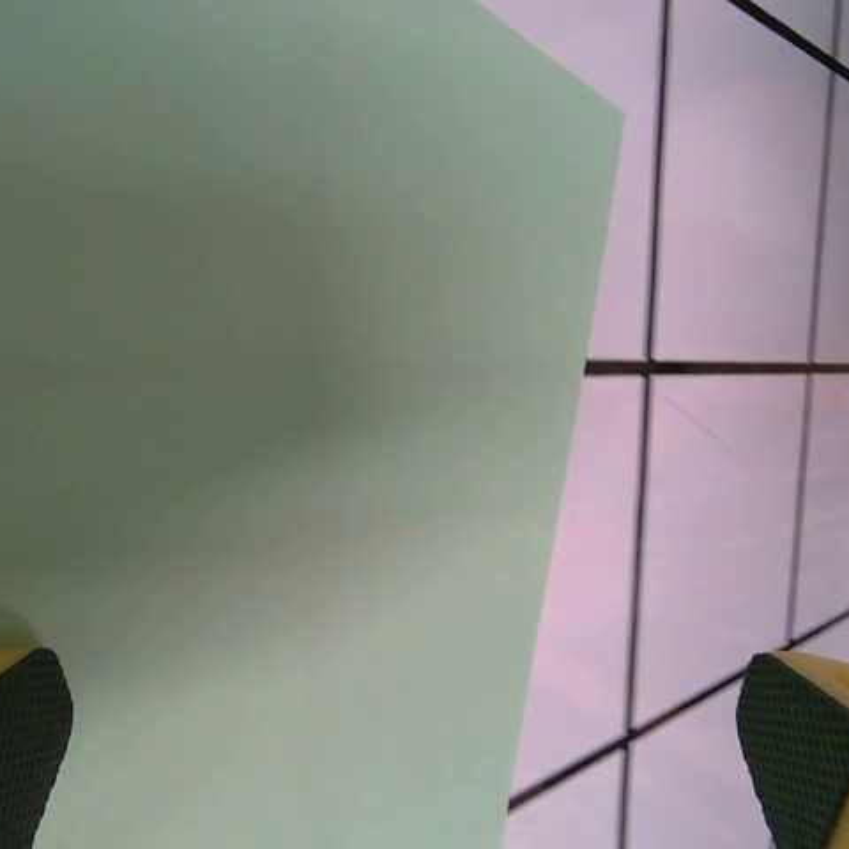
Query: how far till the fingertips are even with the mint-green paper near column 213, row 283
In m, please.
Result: around 0.035 m
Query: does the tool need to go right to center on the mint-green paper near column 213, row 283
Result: no
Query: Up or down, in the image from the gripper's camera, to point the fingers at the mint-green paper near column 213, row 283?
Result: up
